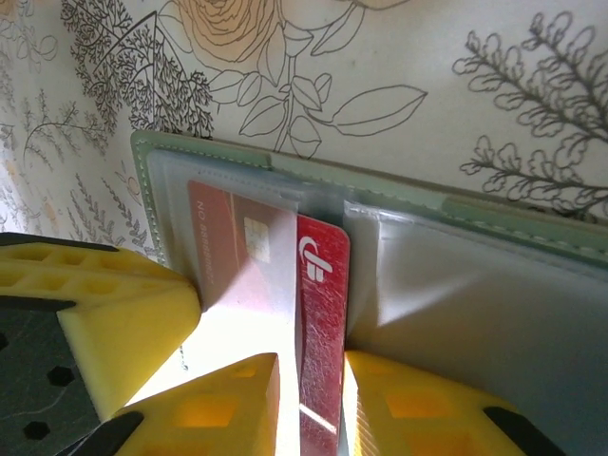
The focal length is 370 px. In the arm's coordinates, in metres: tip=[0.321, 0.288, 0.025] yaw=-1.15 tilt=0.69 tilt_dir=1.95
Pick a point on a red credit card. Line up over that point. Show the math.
Red credit card: at (324, 246)
Spot straight below the gripper: (325, 355)
Offset right in the picture ≈ -0.001 m
Offset up in the picture ≈ 0.031 m
Picture right, in the arm's axes = (cos(yaw), sin(yaw)) = (cos(-1.15), sin(-1.15)) = (0.408, -0.913)
Picture up, in the arm's axes = (-sin(yaw), cos(yaw)) = (0.913, 0.408)
Move = offset right × picture right + offset up × picture up = -0.001 × (0.408, -0.913) + 0.031 × (0.913, 0.408) = (0.028, 0.014) m
New position = tip + move = (0.321, 0.288) + (0.028, 0.014) = (0.349, 0.302) m
Length of the move = √(0.028² + 0.014²) = 0.031 m
Lined up before the move (within 0.02 m)? 0.031 ≥ 0.02, so no
